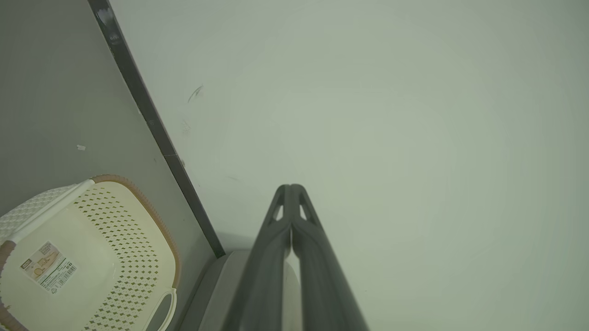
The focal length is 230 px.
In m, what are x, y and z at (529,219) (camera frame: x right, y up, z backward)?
(0.665, -0.168, -0.603)

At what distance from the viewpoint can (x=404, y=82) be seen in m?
0.48

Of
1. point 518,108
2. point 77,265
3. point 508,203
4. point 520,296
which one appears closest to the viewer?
point 77,265

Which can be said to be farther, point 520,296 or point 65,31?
point 520,296

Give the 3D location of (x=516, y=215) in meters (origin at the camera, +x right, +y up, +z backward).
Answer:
(0.621, -0.158, -0.605)

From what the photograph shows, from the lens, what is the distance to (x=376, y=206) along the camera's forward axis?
25.79 inches

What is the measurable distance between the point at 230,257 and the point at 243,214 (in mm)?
157

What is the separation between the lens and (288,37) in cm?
46.6

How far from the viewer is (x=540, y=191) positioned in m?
0.56

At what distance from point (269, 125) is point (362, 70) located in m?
0.25

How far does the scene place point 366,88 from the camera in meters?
0.50

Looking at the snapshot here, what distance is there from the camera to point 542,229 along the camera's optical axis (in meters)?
0.61

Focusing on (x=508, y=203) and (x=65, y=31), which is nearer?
(x=65, y=31)

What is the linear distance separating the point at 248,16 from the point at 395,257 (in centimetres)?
80.9

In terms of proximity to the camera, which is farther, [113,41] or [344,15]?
[113,41]

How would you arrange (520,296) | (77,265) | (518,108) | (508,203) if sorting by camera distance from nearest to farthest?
(77,265) < (518,108) < (508,203) < (520,296)

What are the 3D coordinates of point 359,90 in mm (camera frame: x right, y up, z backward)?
(142, 155, -502)

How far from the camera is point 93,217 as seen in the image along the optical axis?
0.41 m

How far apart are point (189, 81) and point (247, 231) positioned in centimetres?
51.3

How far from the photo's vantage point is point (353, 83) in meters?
0.50

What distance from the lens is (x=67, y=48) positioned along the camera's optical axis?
41.3cm

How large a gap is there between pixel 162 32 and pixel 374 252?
85.8 cm

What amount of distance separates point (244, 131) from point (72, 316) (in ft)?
1.64
